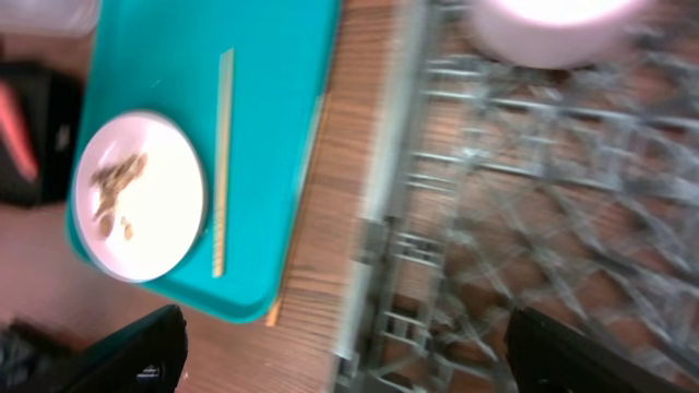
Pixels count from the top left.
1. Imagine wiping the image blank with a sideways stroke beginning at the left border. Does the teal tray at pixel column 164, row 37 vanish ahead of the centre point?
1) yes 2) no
1
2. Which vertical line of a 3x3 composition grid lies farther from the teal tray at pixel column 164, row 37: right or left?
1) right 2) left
1
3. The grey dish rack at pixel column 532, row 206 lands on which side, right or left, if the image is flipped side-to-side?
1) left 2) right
1
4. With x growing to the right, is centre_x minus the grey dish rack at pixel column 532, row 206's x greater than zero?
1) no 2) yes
1
